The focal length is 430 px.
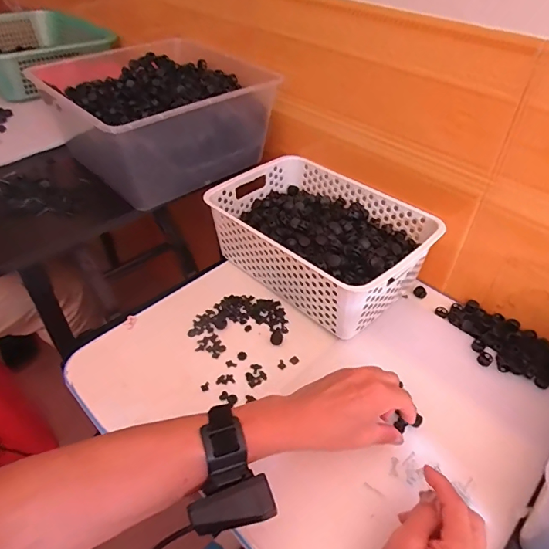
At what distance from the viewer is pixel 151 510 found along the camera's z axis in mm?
353

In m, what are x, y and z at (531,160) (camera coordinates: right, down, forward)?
(0.298, -0.132, 0.502)

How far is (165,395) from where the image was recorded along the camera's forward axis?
0.53 metres

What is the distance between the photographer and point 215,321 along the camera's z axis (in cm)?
62.1

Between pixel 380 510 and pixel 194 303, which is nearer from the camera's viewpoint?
pixel 380 510

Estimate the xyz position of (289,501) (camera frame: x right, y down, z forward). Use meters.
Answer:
(0.016, 0.232, 0.440)

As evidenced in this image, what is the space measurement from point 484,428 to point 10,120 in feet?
3.27

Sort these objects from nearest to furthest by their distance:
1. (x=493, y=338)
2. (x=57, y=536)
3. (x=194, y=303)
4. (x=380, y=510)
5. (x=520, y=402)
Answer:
(x=57, y=536) < (x=380, y=510) < (x=520, y=402) < (x=493, y=338) < (x=194, y=303)

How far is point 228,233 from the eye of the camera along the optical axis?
0.66 metres

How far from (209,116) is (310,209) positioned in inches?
8.49

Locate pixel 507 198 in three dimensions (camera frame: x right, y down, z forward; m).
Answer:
(0.289, -0.095, 0.537)

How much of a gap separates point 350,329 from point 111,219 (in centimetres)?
38.5

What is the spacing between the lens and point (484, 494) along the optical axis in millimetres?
443

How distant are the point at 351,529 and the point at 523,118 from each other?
18.41 inches

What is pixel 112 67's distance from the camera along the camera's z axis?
80.9cm

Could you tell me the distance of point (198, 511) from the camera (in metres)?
0.36

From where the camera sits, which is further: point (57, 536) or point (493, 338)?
point (493, 338)

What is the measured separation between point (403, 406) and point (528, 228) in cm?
28.5

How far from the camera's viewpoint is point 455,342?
23.02 inches

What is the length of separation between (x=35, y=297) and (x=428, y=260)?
0.59 metres

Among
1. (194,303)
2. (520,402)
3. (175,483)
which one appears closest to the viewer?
(175,483)

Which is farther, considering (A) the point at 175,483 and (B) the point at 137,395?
(B) the point at 137,395

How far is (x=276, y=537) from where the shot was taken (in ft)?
1.38
